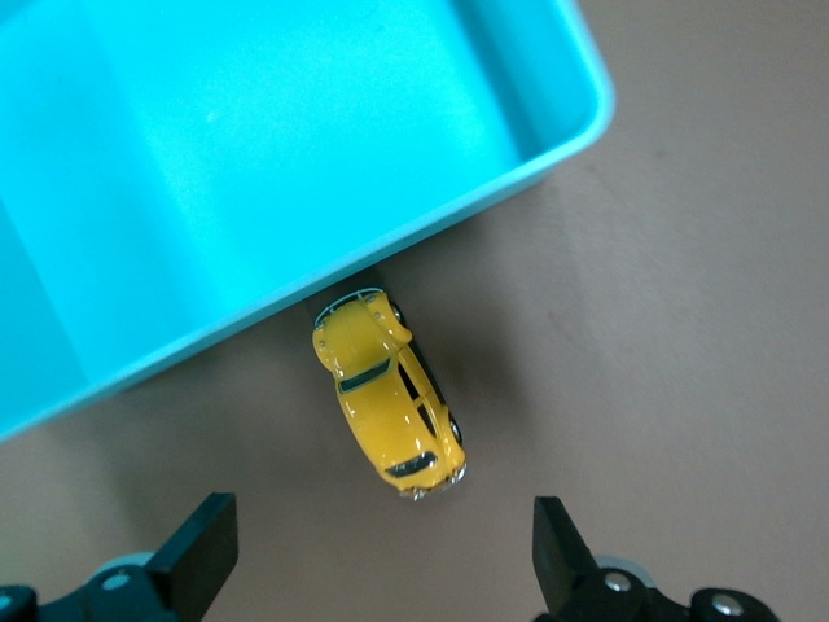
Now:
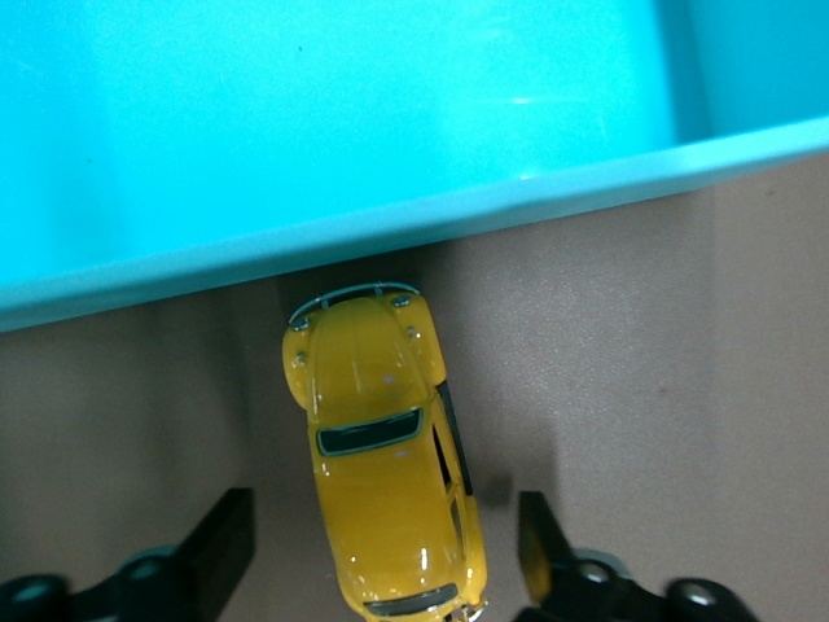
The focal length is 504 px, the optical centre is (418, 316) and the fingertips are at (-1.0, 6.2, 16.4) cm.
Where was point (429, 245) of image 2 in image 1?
[377, 263]
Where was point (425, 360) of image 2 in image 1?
[388, 330]
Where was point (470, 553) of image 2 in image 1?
[442, 436]
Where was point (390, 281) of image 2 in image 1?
[365, 288]
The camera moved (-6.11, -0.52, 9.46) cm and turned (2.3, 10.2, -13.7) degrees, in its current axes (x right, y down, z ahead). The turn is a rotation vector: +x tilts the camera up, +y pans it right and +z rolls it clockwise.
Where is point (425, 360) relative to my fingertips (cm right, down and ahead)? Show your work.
In image 1: (388, 330)
Lens distortion: small
Corrected for the turn = (388, 330) rotated by (-2.3, -10.2, 13.7) degrees = (292, 332)
Disparity in x = 292 - 425 = -133 px
Pixels from centre = 292 - 418 = -126 px
Depth = (focal length * move right - pixels from centre * move ahead) / disparity = (504 * (-6.11) - (-126) * 9.46) / (-133) = (-3079.44 - (-1191.96)) / (-133) = -1887.48 / (-133) = 14.2 cm
Right of the camera = (x - centre x) * depth / focal length = (425 - 418) * 14.2 / 504 = 0.2 cm
Down from the camera = (y - centre y) * depth / focal length = (360 - 316) * 14.2 / 504 = 1.2 cm
From the fingertips = (right, down, depth) - fingertips = (0.2, 1.2, 14.2) - (-1.0, 6.2, 16.4) = (1.2, -5.0, -2.2) cm
Would closing now pinch that exact spot? no
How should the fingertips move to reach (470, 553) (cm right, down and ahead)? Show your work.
In image 1: (442, 436)
Lens distortion: small
Corrected for the turn = (442, 436) rotated by (-2.3, -10.2, 13.7) degrees = (320, 451)
Disparity in x = 320 - 470 = -150 px
Pixels from centre = 320 - 418 = -98 px
Depth = (focal length * move right - pixels from centre * move ahead) / disparity = (504 * (-6.11) - (-98) * 9.46) / (-150) = (-3079.44 - (-927.08)) / (-150) = -2152.36 / (-150) = 14.3 cm
Right of the camera = (x - centre x) * depth / focal length = (470 - 418) * 14.3 / 504 = 1.5 cm
Down from the camera = (y - centre y) * depth / focal length = (553 - 316) * 14.3 / 504 = 6.7 cm
From the fingertips = (right, down, depth) - fingertips = (1.5, 6.7, 14.3) - (-1.0, 6.2, 16.4) = (2.5, 0.5, -2.1) cm
Would closing now pinch that exact spot? maybe
